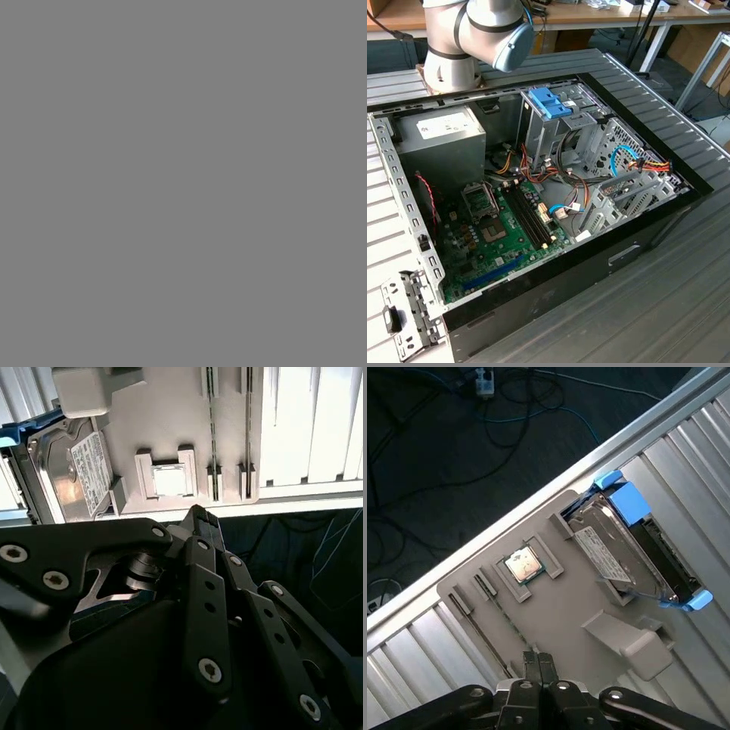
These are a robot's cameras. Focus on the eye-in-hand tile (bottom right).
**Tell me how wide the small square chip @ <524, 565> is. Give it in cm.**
Around 3.6 centimeters, I'd say.

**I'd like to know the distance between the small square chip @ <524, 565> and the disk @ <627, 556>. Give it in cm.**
Best guess: 13.7 centimeters.

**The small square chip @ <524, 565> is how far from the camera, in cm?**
Roughly 34.9 centimeters from the viewpoint.

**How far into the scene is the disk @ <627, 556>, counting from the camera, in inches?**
Roughly 9.4 inches.

